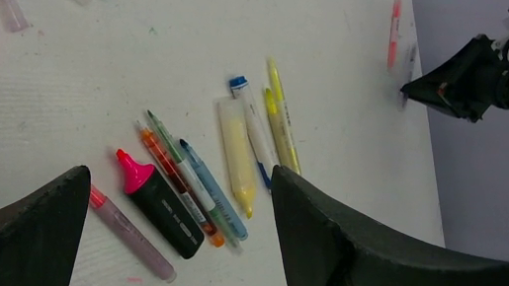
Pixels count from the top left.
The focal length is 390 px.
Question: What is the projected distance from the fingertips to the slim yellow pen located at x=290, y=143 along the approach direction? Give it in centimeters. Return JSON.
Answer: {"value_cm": 14.6}

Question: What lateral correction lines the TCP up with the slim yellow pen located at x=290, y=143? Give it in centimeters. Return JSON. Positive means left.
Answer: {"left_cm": -9.1}

